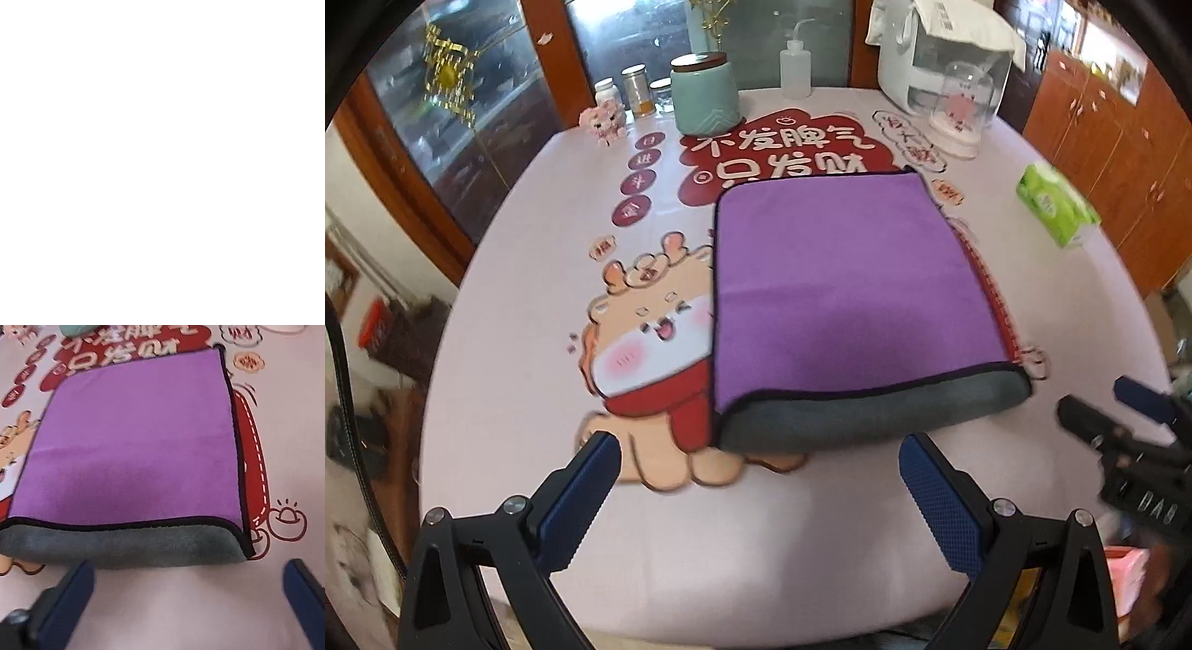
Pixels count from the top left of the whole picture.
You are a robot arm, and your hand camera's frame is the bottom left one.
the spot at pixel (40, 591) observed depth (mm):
256
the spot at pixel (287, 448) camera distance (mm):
287
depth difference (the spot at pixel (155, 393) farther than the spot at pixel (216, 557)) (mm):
133
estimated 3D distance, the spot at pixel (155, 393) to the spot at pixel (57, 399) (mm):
169
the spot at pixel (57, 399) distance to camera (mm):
400
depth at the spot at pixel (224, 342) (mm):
412
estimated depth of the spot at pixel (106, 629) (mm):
228
